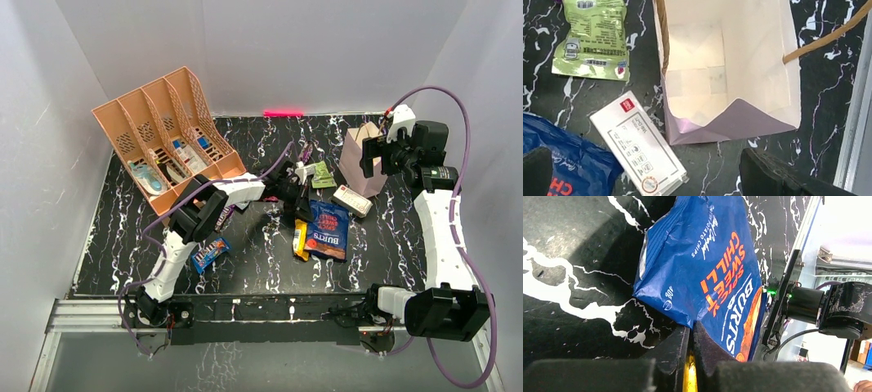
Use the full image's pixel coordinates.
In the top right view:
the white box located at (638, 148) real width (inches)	2.1
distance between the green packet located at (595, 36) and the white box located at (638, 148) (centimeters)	14.0
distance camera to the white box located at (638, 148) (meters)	0.361
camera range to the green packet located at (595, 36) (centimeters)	38.7
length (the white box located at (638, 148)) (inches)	4.7
